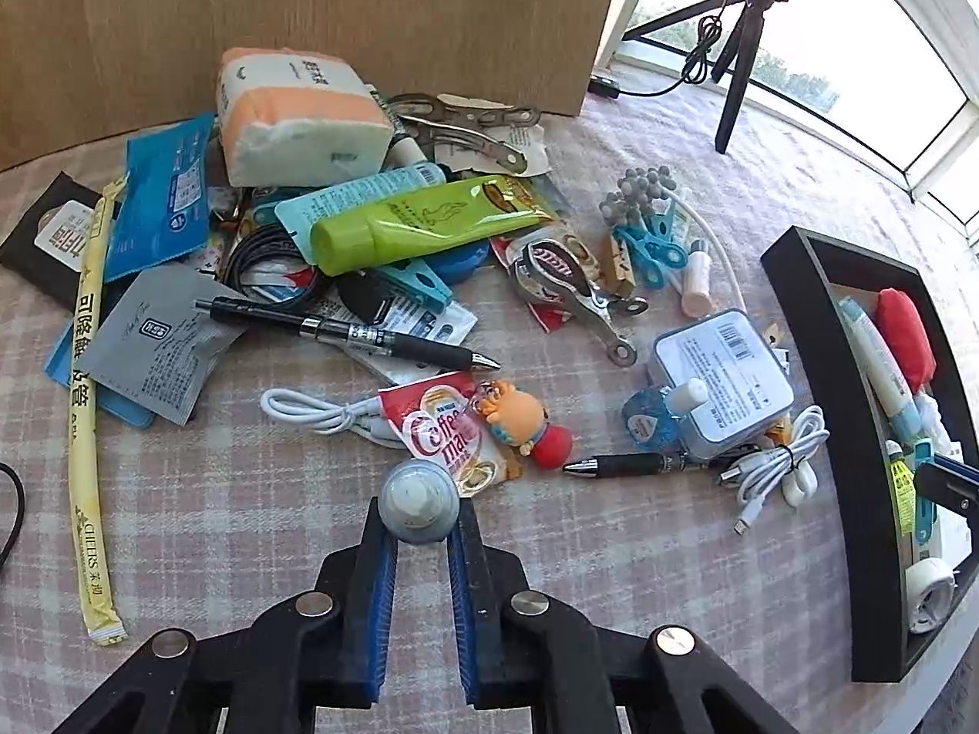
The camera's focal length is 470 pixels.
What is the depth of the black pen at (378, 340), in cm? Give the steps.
Real size ~ 14.1 cm
Opposite edges: (201, 303), (501, 367)
Apparent size = sqrt((501 - 201)**2 + (367 - 303)**2) = 307 px
Distance = focal length * real size / apparent size = 470 * 14.1 / 307 = 21.6 cm
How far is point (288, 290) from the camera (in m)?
0.23
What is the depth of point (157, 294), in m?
0.20
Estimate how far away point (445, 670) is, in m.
0.18
